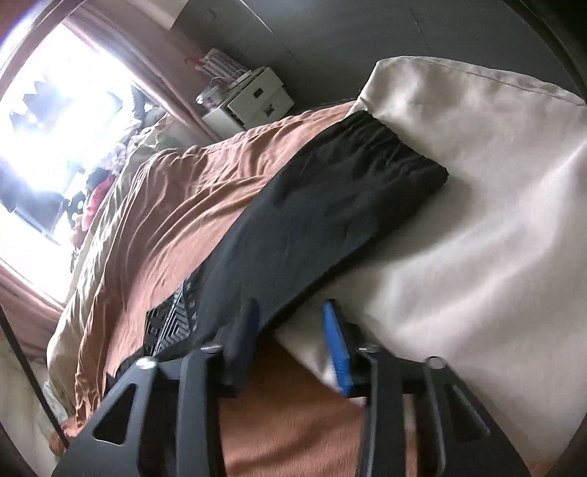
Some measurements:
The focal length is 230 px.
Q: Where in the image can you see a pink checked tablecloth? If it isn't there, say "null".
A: null
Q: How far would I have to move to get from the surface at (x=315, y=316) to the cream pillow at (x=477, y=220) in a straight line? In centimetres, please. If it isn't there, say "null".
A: 12.4 cm.
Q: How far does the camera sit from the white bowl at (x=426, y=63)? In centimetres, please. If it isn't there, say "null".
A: null
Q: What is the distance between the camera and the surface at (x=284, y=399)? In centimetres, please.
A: 16.2 cm.
